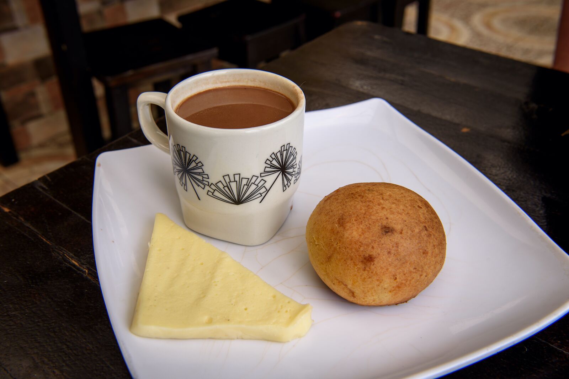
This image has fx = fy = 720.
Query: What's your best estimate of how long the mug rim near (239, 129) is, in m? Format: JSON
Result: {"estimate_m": 0.078}
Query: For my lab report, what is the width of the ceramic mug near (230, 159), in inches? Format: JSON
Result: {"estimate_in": 3.3}
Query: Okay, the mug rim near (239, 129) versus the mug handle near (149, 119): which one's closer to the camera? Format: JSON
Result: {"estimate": "mug rim"}
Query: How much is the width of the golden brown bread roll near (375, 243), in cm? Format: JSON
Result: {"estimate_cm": 7.5}
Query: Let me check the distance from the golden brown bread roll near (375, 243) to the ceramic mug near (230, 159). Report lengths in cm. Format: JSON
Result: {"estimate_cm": 9.1}
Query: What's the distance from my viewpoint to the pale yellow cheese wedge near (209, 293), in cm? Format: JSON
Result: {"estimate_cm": 38.7}
